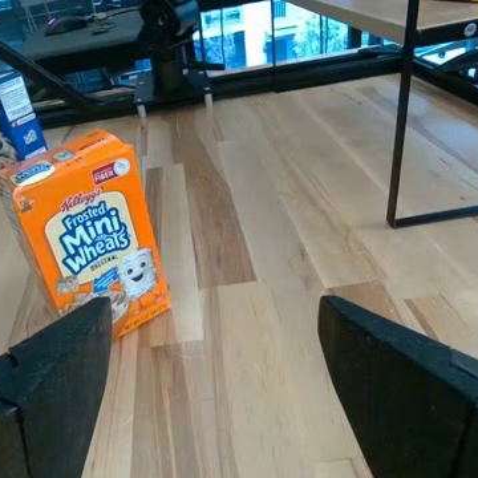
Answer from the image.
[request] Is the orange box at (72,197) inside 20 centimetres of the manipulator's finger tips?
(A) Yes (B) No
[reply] A
